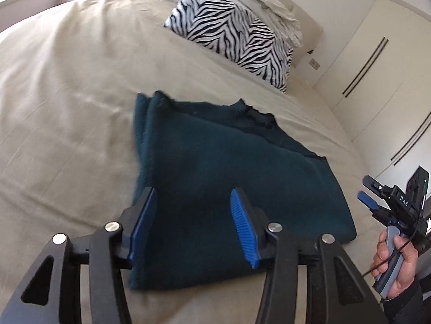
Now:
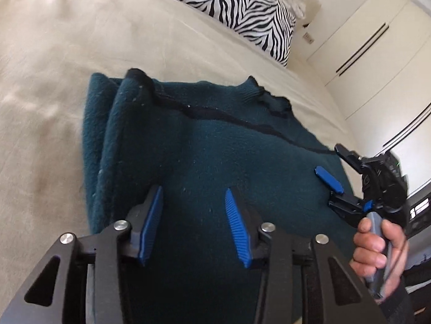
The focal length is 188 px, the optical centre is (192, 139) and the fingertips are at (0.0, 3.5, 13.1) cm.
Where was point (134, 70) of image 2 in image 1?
[159, 91]
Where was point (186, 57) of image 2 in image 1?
[194, 87]
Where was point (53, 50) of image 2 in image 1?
[110, 77]
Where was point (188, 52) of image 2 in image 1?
[196, 83]
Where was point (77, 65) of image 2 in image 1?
[126, 88]
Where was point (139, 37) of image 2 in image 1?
[163, 72]
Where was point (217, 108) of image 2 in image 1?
[213, 118]
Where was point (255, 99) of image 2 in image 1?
[243, 114]
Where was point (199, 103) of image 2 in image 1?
[201, 114]
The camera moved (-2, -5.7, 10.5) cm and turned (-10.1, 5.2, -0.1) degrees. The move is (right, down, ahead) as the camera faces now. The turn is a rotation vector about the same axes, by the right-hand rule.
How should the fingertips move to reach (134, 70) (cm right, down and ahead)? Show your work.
In image 1: (159, 91)
Lens distortion: too large to triangulate
Estimated depth: about 13.5 cm
Right of the camera: about -4.5 cm
Down from the camera: about -5.3 cm
From the fingertips = (right, down, depth) - fingertips = (-4.5, -5.3, 13.5) - (0.0, 3.5, 13.1) = (-4.5, -8.8, 0.4) cm
Is that point where the fingertips would close? no
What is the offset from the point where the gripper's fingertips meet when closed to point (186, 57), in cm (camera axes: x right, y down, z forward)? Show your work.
In image 1: (194, 87)
Lens distortion: small
With the camera's turn undone = (194, 87) rotated by (10.1, -5.2, 0.1) degrees = (177, 49)
Parallax in x = 177 - 186 = -9 px, too small to triangulate
Estimated depth: about 24.3 cm
Right of the camera: about -0.9 cm
Down from the camera: about -11.3 cm
From the fingertips = (right, down, depth) - fingertips = (-0.9, -11.3, 24.3) - (0.0, 3.5, 13.1) = (-0.9, -14.8, 11.2) cm
Is that point where the fingertips would close? no
